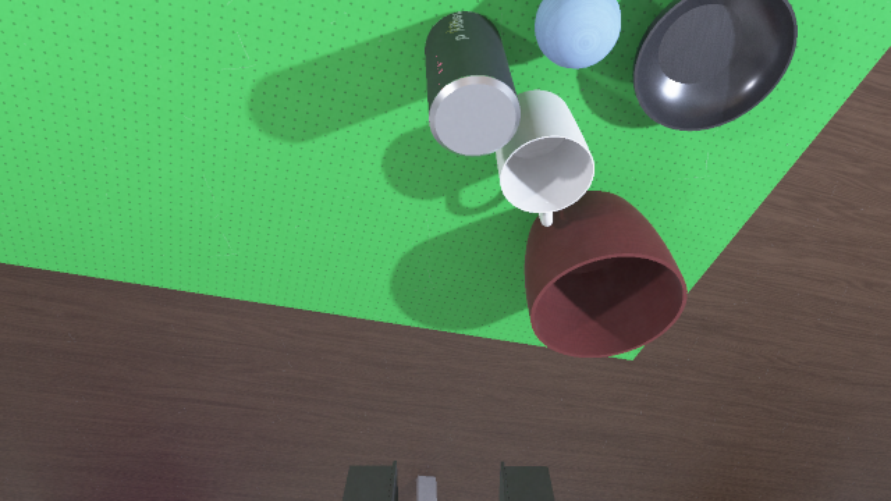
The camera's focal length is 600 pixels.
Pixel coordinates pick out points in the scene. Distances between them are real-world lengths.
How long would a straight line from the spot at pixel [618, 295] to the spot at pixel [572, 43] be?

32 cm.

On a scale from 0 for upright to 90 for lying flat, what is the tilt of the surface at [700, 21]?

90°.

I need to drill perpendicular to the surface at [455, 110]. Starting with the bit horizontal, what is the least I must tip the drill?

90°.

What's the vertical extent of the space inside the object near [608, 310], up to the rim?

11 cm.

